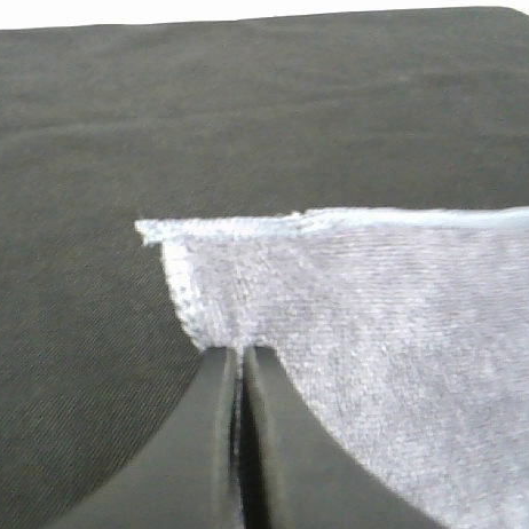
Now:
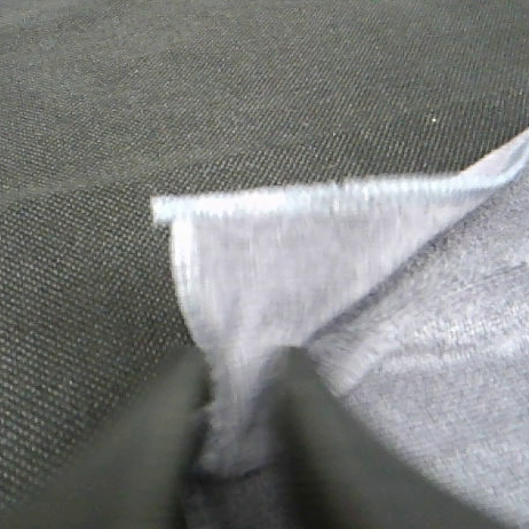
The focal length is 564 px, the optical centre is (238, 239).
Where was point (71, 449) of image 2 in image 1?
on the gripper
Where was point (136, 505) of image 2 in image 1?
on the gripper
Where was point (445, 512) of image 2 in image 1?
on the gripper
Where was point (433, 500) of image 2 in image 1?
on the gripper
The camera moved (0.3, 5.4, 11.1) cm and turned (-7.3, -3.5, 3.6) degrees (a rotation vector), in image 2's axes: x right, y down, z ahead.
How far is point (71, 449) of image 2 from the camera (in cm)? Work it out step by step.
Same point in image 1: it moves with the camera, so can't triangulate
Estimated depth ≈ 7.8 cm
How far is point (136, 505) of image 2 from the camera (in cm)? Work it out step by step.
Same point in image 1: it moves with the camera, so can't triangulate
Estimated depth ≈ 7.6 cm
